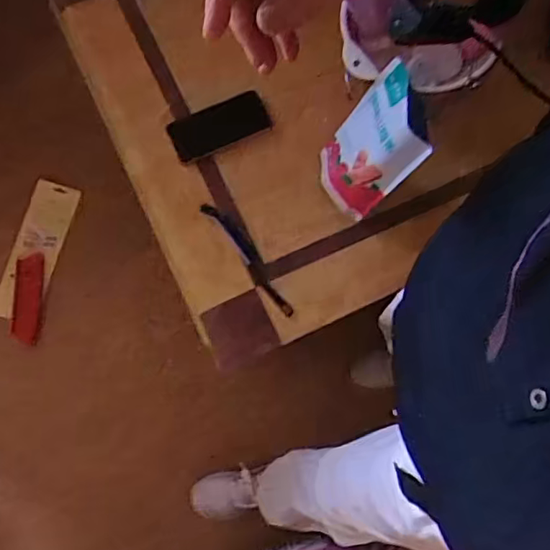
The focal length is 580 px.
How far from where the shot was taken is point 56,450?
1361 millimetres

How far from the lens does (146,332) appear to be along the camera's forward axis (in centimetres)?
137.8

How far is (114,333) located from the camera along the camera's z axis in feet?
4.450

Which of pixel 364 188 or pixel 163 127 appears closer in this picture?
pixel 364 188

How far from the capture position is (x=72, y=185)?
1.533m

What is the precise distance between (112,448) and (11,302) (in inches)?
16.68

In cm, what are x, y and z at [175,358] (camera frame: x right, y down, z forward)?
(-24.3, 20.3, 140.7)

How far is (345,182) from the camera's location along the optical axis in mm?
902

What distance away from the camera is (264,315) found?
3.036 feet

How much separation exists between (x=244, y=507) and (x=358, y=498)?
1.597 ft

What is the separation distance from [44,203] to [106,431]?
587 mm

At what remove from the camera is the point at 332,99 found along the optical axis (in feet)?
3.525

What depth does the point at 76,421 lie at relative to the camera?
1.359 m

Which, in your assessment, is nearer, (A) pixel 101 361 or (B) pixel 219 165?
(B) pixel 219 165

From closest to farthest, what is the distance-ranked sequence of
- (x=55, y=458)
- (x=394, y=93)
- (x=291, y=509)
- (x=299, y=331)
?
(x=394, y=93) < (x=299, y=331) < (x=291, y=509) < (x=55, y=458)

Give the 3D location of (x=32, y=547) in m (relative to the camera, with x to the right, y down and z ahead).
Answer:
(-0.562, 0.630, 1.333)

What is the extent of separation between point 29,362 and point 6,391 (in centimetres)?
8.2

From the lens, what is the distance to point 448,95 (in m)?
0.841

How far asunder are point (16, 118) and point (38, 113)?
6.0cm

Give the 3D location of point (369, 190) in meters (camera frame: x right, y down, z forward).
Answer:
(0.143, -0.128, 0.869)

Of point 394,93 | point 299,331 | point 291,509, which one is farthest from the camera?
point 291,509

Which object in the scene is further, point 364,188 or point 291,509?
point 291,509

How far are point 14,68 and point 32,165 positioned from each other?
242 millimetres
